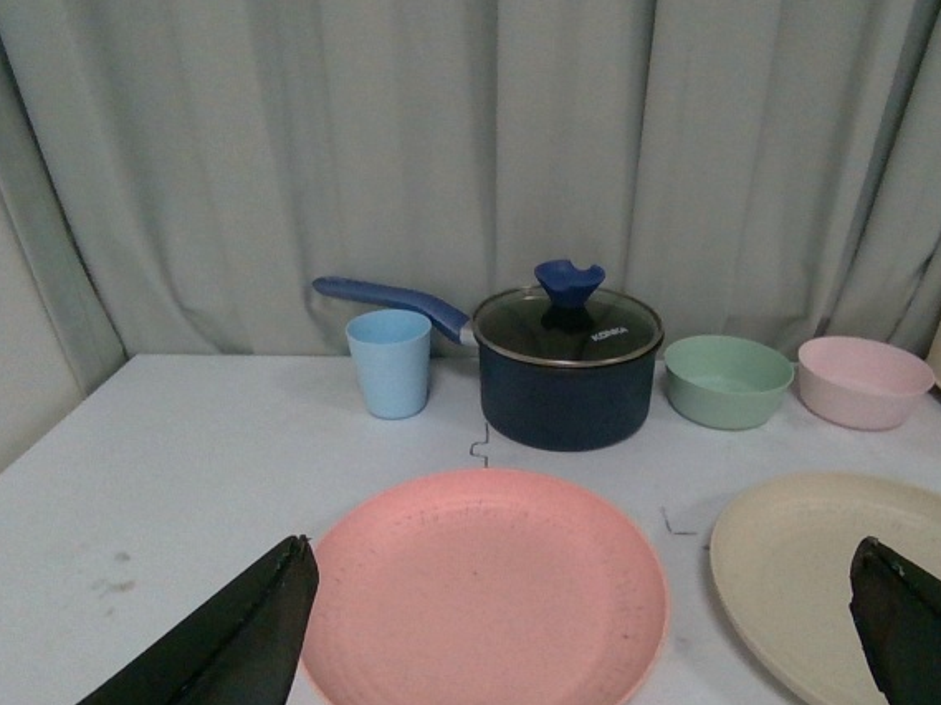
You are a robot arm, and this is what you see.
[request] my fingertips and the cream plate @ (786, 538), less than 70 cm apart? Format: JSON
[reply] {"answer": true}
